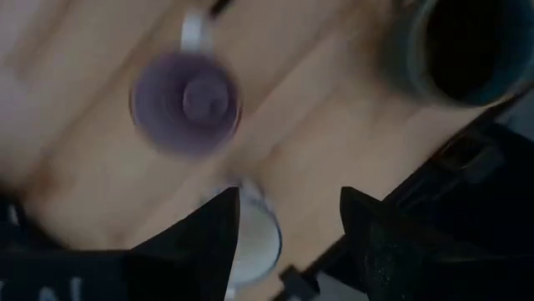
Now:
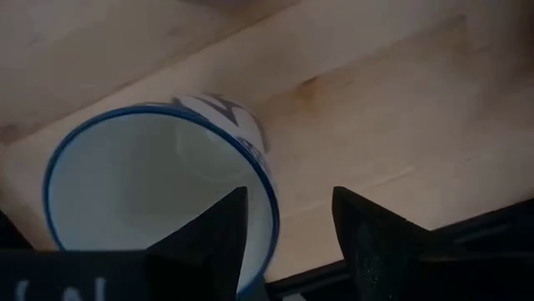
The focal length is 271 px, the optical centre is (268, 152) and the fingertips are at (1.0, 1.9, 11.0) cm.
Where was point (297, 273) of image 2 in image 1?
[309, 266]
